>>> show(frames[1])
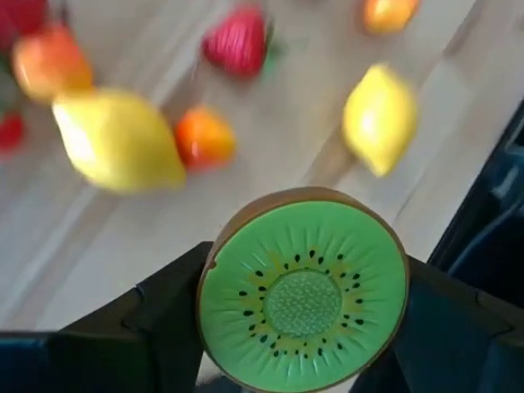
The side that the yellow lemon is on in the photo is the left.
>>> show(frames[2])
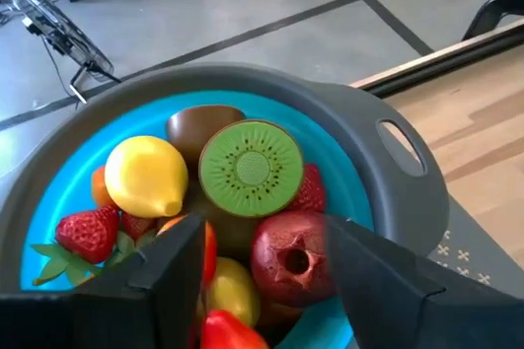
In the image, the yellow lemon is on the left.
